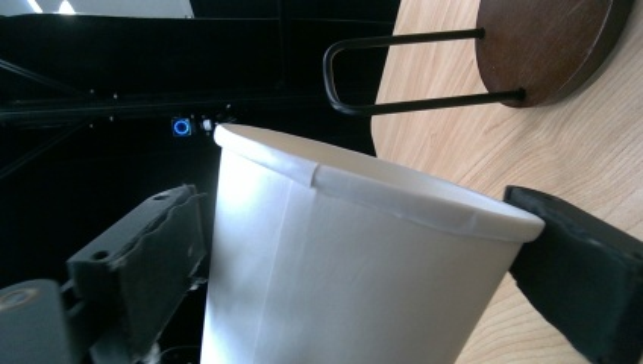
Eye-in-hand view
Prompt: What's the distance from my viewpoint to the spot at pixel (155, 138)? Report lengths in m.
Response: Its depth is about 1.38 m.

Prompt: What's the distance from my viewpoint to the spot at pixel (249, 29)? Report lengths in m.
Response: Its depth is about 1.20 m.

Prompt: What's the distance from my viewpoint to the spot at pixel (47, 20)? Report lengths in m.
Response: Its depth is about 1.07 m.

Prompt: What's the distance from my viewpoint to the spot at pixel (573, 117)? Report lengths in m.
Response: Its depth is about 0.18 m.

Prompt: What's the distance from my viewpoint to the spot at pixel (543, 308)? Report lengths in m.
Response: Its depth is about 0.07 m.

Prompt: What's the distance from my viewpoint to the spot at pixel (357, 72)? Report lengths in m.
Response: Its depth is about 1.41 m.

